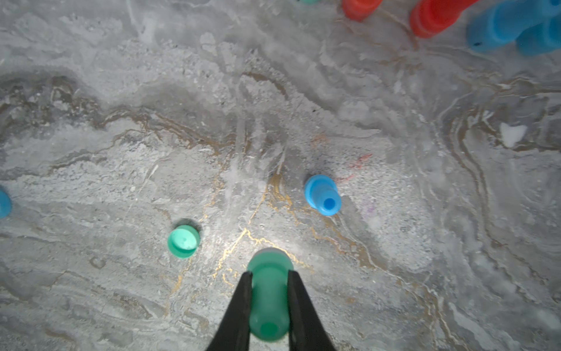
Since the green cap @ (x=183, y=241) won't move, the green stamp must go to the left in the image to meet it.
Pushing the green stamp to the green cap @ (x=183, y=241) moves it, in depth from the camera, farther
